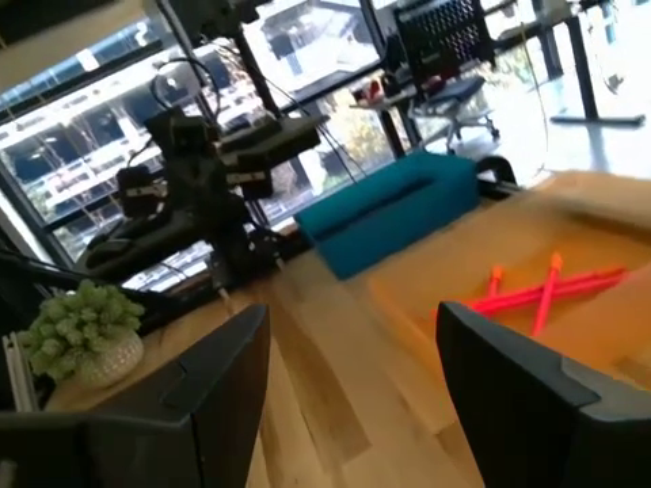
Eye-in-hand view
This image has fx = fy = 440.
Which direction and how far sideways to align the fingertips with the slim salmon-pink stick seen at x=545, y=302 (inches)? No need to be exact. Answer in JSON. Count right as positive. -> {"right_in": 7}
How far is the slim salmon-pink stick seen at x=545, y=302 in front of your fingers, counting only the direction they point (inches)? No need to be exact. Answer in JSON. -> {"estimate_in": 10}
